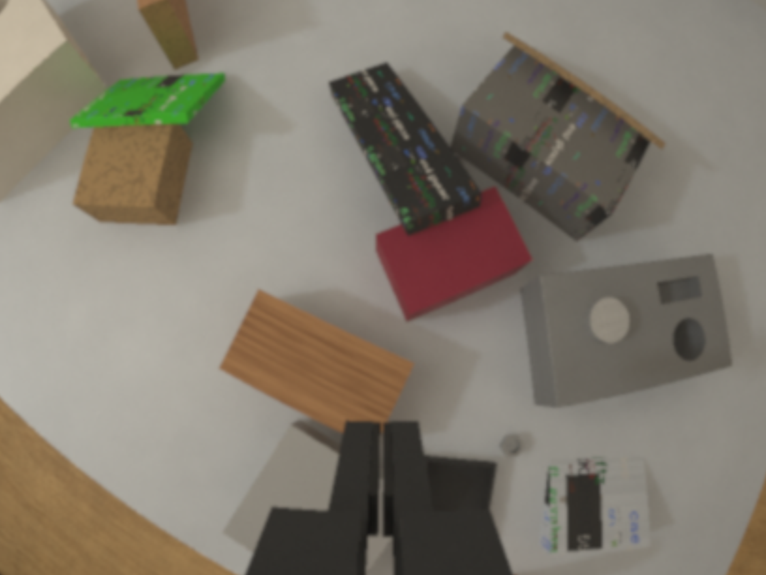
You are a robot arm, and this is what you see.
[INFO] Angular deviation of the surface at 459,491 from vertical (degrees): 90
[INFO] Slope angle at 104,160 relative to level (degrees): 0
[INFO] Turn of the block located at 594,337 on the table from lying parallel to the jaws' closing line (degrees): 6
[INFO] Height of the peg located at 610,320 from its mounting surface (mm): 9
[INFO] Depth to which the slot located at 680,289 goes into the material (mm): 13
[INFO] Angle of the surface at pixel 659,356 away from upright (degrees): 90
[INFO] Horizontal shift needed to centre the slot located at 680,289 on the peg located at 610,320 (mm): 61
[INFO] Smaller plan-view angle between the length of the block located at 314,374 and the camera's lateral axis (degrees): 25
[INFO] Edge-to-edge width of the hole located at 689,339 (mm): 27
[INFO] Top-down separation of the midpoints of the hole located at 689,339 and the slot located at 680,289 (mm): 31
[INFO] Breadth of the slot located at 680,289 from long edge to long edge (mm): 14
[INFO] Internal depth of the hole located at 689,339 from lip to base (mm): 26
